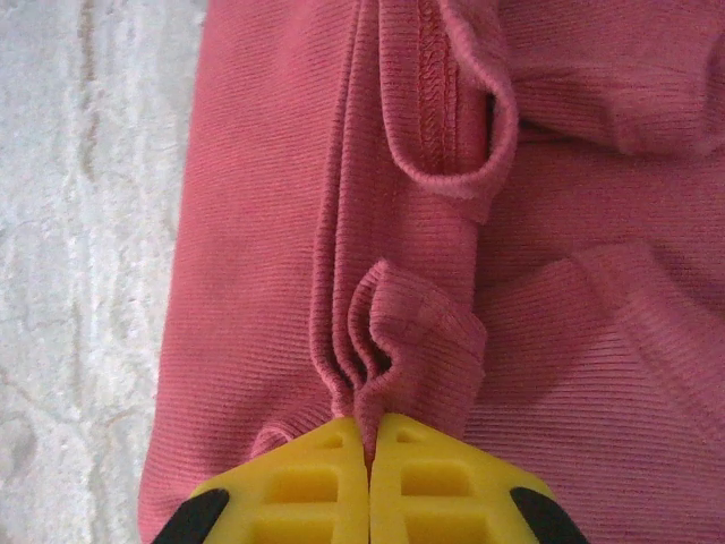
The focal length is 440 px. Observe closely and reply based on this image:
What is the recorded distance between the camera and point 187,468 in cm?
11.4

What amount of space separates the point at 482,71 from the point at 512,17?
0.06 metres

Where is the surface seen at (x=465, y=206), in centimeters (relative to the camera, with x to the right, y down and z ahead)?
(2.3, -1.5, 10.3)

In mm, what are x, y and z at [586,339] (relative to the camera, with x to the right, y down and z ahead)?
(57, 17, 114)

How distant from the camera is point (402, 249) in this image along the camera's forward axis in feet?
0.33

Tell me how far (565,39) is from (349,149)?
7.9 centimetres

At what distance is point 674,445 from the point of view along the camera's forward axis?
0.10m

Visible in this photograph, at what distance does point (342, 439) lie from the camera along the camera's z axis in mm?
81

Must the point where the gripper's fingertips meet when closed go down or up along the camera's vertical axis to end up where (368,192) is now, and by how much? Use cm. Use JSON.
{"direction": "up", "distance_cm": 5.3}

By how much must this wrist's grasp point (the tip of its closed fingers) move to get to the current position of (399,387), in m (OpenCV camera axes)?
(0.006, -0.012, -0.004)

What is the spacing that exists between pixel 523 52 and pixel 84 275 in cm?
20.0

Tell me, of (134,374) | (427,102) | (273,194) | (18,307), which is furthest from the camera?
(18,307)

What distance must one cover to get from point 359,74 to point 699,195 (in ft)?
0.33

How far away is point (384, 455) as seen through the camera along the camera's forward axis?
0.07 meters

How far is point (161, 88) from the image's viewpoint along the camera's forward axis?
203mm

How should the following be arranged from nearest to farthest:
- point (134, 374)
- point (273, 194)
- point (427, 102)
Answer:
point (427, 102), point (273, 194), point (134, 374)

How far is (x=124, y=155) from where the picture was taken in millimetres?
204

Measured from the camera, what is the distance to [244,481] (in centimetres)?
6.7

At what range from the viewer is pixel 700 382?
102mm

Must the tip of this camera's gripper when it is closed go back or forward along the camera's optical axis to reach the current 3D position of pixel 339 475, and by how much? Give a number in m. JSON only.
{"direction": "back", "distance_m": 0.025}

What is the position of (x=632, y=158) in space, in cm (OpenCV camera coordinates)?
(7.9, -3.3, 12.8)

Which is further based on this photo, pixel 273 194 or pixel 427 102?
pixel 273 194

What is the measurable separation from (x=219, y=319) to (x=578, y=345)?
0.317ft

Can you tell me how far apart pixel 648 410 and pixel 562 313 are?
3.0 cm

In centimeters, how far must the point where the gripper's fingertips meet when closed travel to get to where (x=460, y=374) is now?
2.5

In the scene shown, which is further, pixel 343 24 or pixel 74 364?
pixel 74 364
